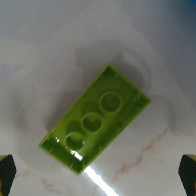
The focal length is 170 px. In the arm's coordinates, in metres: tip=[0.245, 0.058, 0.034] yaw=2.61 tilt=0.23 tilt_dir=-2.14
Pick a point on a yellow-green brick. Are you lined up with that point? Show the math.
Yellow-green brick: at (95, 118)
Where the gripper would land: (95, 156)
Gap right in the image ≈ 0.001 m
Gap up in the image ≈ 0.022 m
Image right, in the arm's axes = (cos(yaw), sin(yaw)) = (cos(2.61), sin(2.61)) = (-0.862, 0.507)
Image up, in the arm's axes = (-sin(yaw), cos(yaw)) = (-0.507, -0.862)
Move = gap right × image right + gap up × image up = 0.001 × (-0.862, 0.507) + 0.022 × (-0.507, -0.862) = (-0.012, -0.018) m
Goal = tip + move = (0.245, 0.058) + (-0.012, -0.018) = (0.233, 0.040) m
Distance to move = √((-0.012)² + (-0.018)²) = 0.022 m
Lined up (within 0.02 m)? 0.022 ≥ 0.02, so no
